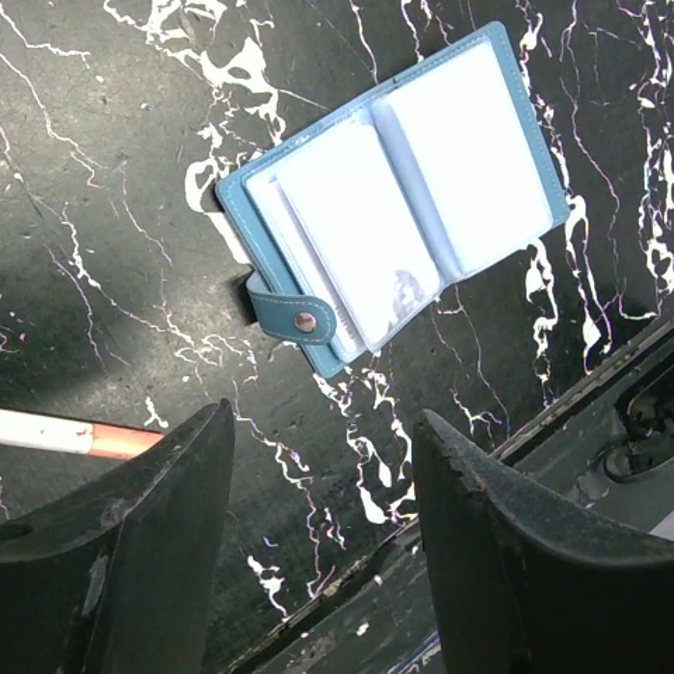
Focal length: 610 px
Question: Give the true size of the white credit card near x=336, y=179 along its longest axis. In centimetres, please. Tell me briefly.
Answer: End to end, the white credit card near x=336, y=179 spans about 9.4 centimeters.

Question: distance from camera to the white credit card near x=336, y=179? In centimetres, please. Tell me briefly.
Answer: Along the camera's viewing axis, the white credit card near x=336, y=179 is 26.6 centimeters out.

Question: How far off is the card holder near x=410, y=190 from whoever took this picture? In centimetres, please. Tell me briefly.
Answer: The card holder near x=410, y=190 lies at roughly 28.3 centimeters from the camera.

